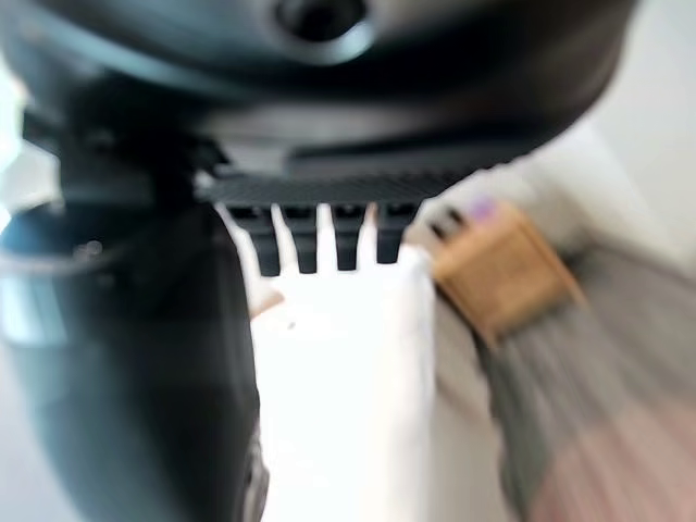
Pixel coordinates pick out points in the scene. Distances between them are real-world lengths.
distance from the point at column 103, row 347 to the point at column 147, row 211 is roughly 27 mm
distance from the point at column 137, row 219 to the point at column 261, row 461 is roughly 78 mm
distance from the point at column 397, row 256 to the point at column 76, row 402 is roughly 114 mm
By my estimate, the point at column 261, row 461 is 99 mm from the camera.
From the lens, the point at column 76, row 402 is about 62 mm away.
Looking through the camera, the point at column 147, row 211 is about 63 mm away.
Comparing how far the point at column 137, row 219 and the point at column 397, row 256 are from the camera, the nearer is the point at column 137, row 219.
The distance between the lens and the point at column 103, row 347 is 61 mm.
